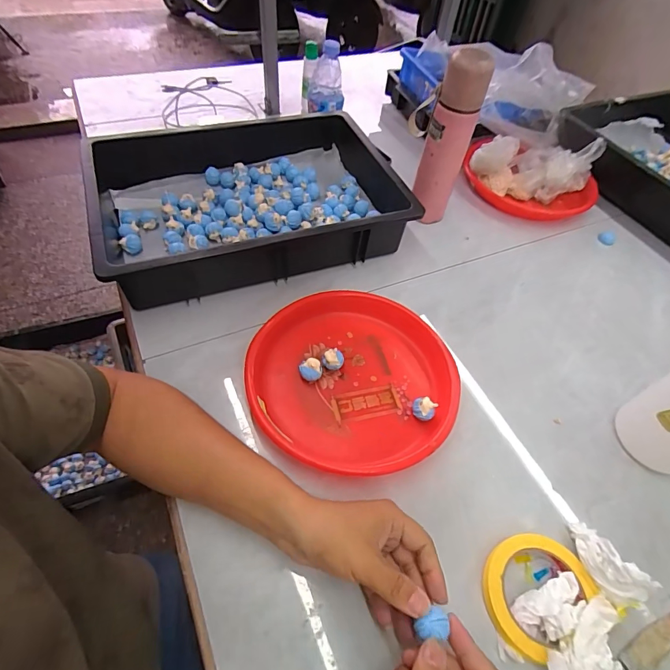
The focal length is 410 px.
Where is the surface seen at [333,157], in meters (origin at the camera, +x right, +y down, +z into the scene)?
(-0.003, -0.339, 0.776)

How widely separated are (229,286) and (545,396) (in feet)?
1.501

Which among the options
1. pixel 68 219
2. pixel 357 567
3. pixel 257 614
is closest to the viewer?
pixel 357 567

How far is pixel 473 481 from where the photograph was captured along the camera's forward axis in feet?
1.510

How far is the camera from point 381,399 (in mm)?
507

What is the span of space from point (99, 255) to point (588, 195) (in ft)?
2.770

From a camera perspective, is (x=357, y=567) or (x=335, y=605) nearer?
(x=357, y=567)

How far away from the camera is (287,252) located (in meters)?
0.557

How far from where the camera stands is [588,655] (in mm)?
347

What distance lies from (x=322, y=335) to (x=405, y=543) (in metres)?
0.278

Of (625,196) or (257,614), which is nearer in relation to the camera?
(257,614)

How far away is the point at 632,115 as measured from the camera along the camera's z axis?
88.7 centimetres

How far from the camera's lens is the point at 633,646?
1.234 ft

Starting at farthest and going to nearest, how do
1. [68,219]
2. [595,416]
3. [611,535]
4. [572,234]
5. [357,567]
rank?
[68,219]
[572,234]
[595,416]
[611,535]
[357,567]

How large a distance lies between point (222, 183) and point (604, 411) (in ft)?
2.221

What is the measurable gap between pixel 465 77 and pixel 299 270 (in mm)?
337

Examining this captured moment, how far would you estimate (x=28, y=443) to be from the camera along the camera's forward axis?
12.55 inches

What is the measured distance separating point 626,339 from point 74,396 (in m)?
0.698

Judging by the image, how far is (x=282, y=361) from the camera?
51.2 centimetres

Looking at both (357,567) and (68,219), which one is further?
(68,219)

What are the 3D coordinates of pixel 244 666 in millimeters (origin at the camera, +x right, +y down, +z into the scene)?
(-79, 287, 352)

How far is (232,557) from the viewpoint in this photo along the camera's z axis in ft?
1.323

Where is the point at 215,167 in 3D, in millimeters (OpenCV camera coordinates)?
(-210, -294, 710)
